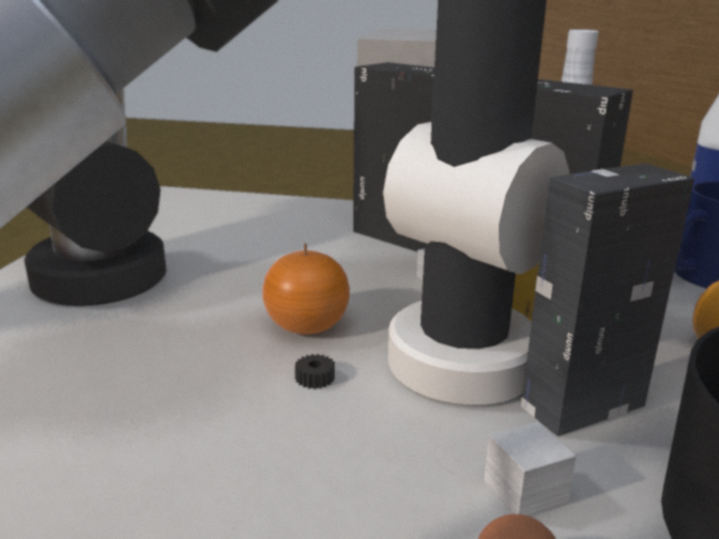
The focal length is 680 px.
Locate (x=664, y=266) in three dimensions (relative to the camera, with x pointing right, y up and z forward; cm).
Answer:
(19.8, 0.2, 44.1)

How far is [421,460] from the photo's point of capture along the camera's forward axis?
43.3 cm

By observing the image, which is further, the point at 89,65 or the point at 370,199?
the point at 370,199

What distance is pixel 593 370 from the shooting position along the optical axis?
0.447 meters

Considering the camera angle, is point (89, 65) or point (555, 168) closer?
point (89, 65)

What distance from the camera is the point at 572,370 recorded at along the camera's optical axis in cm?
43.7

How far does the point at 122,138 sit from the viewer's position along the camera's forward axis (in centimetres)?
62.3

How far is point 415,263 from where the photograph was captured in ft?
2.387

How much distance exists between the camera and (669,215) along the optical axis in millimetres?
424

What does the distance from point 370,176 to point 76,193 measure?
31.8 cm

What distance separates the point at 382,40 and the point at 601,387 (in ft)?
7.507

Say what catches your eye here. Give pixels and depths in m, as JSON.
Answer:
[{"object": "box", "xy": [601, 292], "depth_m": 0.422}, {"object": "block", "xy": [529, 468], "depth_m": 0.374}, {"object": "gear", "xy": [315, 371], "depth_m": 0.504}]

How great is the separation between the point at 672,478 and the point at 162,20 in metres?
0.346

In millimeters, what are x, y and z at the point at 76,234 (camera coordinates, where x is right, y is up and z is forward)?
(-249, 31, 596)

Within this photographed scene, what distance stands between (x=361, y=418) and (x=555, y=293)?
0.158 metres

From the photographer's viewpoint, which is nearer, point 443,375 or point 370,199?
point 443,375

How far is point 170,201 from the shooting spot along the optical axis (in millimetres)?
913

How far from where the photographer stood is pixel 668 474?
38.9 cm
